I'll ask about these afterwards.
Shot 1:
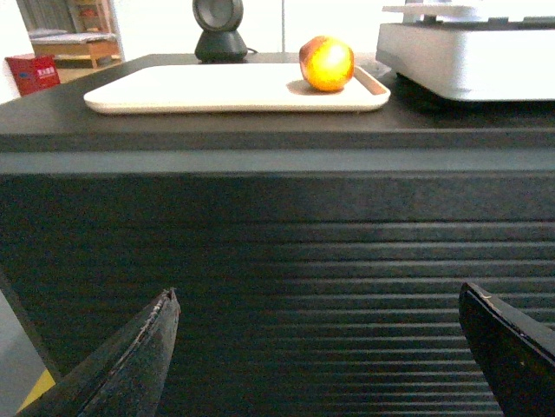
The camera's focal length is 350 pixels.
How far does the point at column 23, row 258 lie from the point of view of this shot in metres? 0.340 m.
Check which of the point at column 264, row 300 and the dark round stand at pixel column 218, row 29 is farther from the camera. The dark round stand at pixel column 218, row 29.
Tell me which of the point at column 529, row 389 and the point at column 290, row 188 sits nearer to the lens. The point at column 529, row 389.
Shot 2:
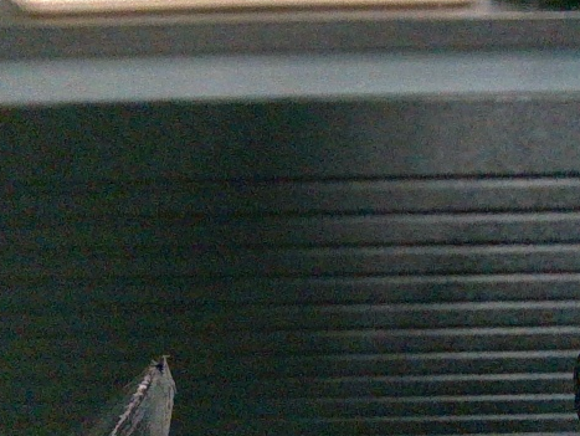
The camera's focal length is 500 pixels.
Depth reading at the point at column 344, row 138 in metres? 0.282 m.
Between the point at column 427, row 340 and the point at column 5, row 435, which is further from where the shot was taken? The point at column 5, row 435.
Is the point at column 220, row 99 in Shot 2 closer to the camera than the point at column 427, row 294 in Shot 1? Yep.
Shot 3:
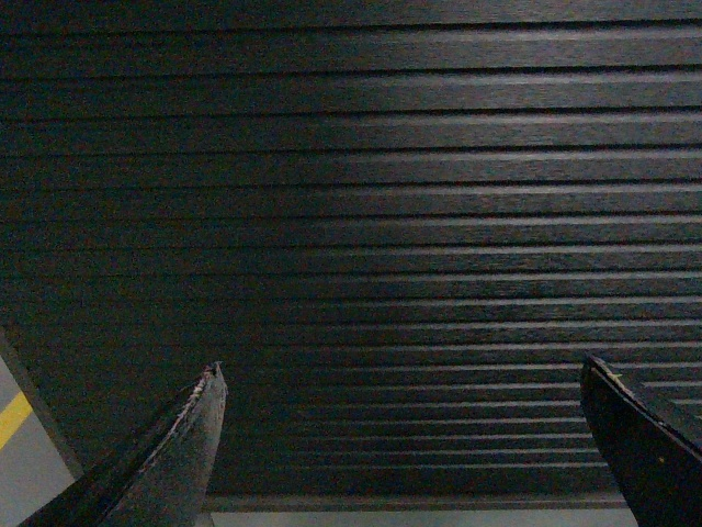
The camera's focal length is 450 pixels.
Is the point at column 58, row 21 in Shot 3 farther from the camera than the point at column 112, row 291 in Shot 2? Nope.
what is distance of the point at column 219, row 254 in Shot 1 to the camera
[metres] 0.331 m.
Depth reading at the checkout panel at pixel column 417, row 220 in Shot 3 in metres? 0.299 m.
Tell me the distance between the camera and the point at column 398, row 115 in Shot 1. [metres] 0.321 m.
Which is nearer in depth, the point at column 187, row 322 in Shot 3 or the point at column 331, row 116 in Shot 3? The point at column 331, row 116 in Shot 3.
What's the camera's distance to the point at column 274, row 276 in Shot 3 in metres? 0.319 m.
